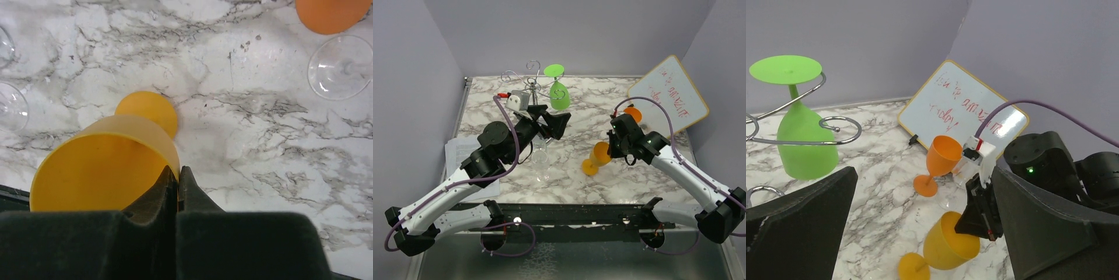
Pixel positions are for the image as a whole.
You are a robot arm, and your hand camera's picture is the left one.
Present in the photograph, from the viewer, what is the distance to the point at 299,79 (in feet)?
0.842

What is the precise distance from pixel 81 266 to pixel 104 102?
28.8 centimetres

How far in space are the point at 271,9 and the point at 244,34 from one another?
36 mm

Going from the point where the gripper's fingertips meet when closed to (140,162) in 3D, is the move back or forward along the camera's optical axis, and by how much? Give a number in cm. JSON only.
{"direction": "forward", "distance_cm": 3.9}

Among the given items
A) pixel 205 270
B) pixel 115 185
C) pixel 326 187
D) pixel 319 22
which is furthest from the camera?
pixel 326 187

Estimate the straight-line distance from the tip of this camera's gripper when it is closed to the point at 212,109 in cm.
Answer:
14.5

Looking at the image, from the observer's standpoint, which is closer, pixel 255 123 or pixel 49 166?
pixel 49 166

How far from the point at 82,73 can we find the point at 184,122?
0.142 m

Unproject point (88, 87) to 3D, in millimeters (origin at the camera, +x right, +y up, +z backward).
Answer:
(-127, 69, -289)

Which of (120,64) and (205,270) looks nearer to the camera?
(205,270)

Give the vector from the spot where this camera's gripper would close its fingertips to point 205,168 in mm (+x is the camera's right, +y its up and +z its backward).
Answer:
(29, -16, -150)

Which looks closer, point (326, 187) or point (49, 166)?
point (49, 166)

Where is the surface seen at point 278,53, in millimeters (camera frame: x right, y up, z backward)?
(101, 98, -252)

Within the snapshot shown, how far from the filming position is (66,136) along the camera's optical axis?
0.313 metres

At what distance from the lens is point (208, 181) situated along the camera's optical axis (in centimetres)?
30.4

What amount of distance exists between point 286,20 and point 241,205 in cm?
22.8

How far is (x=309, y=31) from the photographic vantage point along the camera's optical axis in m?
0.242

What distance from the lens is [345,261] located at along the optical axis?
1.022 ft

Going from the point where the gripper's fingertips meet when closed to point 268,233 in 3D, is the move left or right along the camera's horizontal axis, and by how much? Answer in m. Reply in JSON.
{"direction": "right", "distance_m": 0.017}

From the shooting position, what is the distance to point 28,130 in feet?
1.042

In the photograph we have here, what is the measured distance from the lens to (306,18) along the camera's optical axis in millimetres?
238

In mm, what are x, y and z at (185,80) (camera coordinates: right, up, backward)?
(-3, 73, -272)

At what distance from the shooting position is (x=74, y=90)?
29.3 centimetres

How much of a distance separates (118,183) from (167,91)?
5.55 inches

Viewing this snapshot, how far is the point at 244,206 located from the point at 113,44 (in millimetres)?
265

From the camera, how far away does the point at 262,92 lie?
26.5cm

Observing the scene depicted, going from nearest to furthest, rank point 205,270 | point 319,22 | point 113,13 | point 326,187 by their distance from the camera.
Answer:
1. point 205,270
2. point 319,22
3. point 113,13
4. point 326,187
